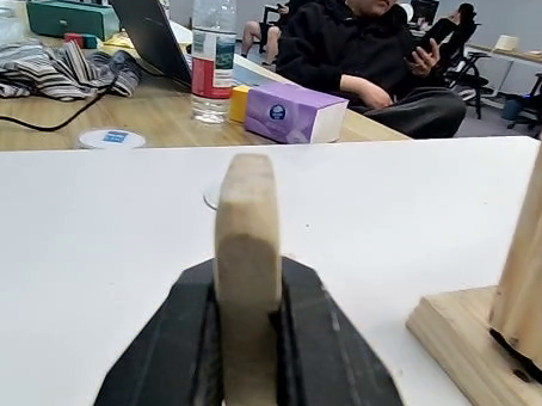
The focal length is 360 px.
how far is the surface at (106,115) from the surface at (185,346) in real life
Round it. Around 21 inches, point to point.
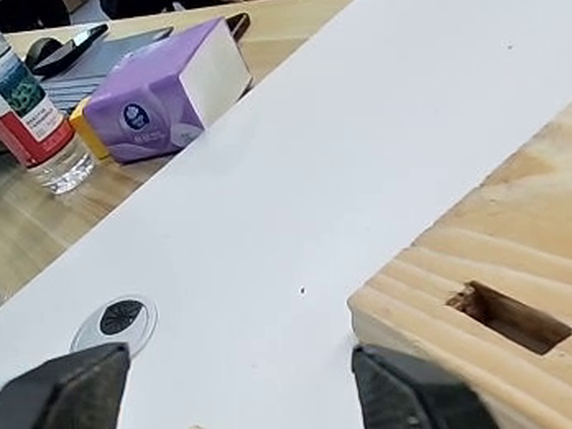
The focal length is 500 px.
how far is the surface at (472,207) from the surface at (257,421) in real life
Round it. Around 5 inches, point to point.
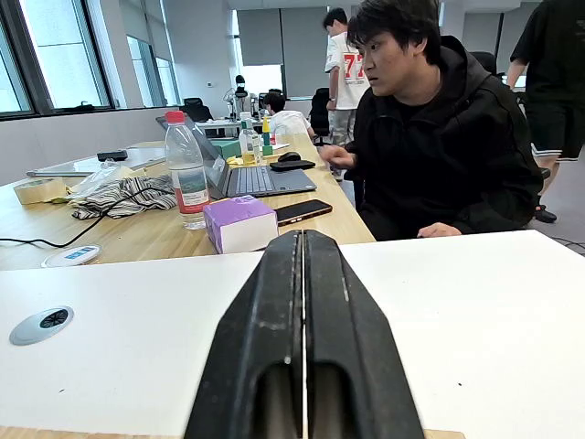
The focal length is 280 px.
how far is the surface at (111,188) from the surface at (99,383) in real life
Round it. Around 24 inches, point to point.
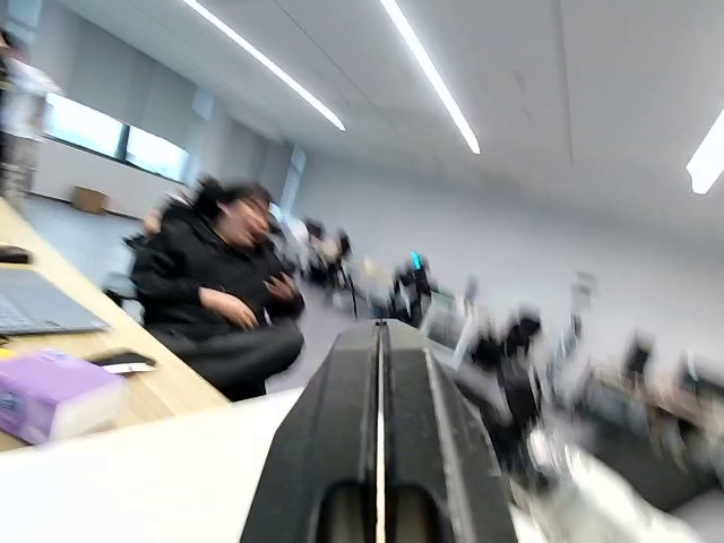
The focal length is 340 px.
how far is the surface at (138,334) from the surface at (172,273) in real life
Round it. Around 20 inches, point to point.
